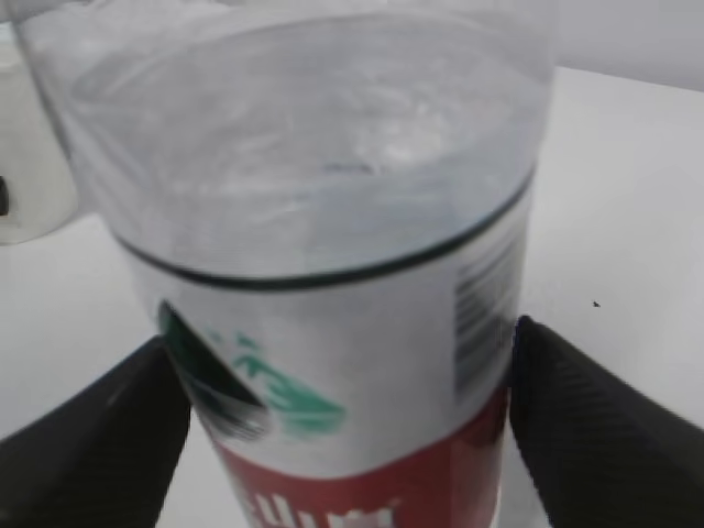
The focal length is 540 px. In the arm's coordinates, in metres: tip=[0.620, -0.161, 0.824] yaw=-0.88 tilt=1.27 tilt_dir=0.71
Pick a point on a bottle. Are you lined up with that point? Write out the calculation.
Bottle: pixel (306, 169)
Where the gripper would land, going straight down: (356, 492)
Error right in the picture ≈ -0.025 m
Error up in the picture ≈ 0.196 m
Picture right, in the arm's axes = (cos(yaw), sin(yaw)) = (cos(-0.88), sin(-0.88)) = (0.637, -0.771)
Picture up, in the arm's axes = (-sin(yaw), cos(yaw)) = (0.771, 0.637)
Move = error right · picture right + error up · picture up = -0.025 · (0.637, -0.771) + 0.196 · (0.771, 0.637) = (0.135, 0.144) m
Goal = tip + move = (0.620, -0.161) + (0.135, 0.144) = (0.755, -0.017) m
Length of the move = √(0.135² + 0.144²) = 0.197 m
Lined up (within 0.02 m)? 0.197 ≥ 0.02, so no
